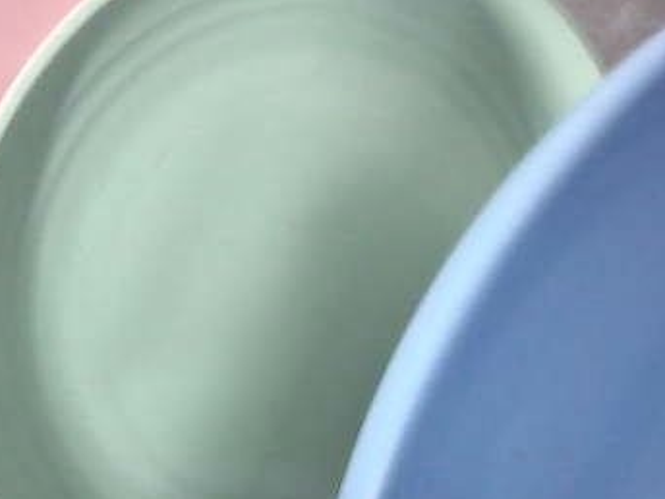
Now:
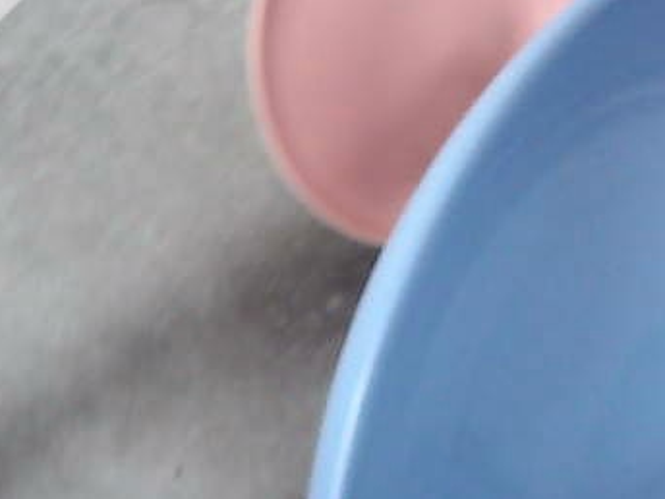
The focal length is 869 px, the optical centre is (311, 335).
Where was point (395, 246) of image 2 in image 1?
moved
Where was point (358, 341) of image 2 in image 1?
moved
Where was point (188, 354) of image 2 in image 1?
out of view
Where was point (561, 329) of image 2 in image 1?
out of view
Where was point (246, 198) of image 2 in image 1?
hidden
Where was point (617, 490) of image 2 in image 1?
out of view
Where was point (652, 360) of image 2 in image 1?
out of view
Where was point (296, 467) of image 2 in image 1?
out of view
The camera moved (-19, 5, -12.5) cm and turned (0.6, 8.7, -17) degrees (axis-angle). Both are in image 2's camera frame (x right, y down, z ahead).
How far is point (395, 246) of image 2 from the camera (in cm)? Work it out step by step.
In image 1: it moved, so can't triangulate
Depth by eye ≈ 10.2 cm
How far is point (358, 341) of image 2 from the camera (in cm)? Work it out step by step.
In image 1: it moved, so can't triangulate
Depth by eye ≈ 10.2 cm
